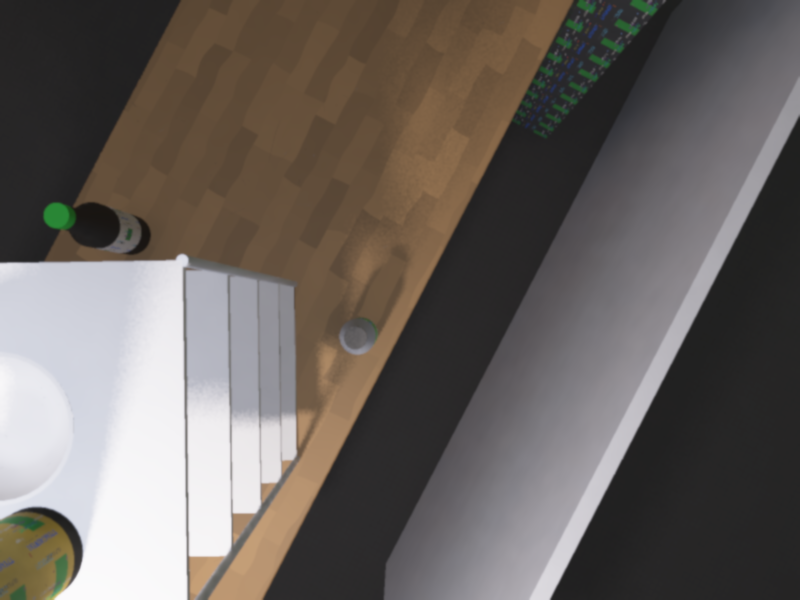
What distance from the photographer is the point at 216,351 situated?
2.135 feet

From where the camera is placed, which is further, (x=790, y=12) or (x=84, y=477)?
(x=790, y=12)

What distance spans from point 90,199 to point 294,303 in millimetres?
348

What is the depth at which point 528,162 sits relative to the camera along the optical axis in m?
1.891

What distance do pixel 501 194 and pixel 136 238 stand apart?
1111 millimetres

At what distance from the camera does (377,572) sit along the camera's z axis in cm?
188.1

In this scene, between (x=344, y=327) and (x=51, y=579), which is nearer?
(x=51, y=579)

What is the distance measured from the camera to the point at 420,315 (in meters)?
1.887

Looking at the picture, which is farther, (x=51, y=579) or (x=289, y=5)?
(x=289, y=5)

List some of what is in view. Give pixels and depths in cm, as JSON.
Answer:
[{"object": "bottle", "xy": [100, 227], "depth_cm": 90.5}]

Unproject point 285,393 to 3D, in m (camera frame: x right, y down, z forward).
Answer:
(-0.172, 0.140, 1.053)

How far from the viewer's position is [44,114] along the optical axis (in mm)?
1894

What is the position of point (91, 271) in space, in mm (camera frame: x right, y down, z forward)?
(-227, -21, 517)

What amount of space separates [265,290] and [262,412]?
0.159 metres

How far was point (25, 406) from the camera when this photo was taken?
1.679 ft

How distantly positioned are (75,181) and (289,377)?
118.0 cm

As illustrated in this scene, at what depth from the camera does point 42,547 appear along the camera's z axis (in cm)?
46.9

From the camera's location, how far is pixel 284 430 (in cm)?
105.3
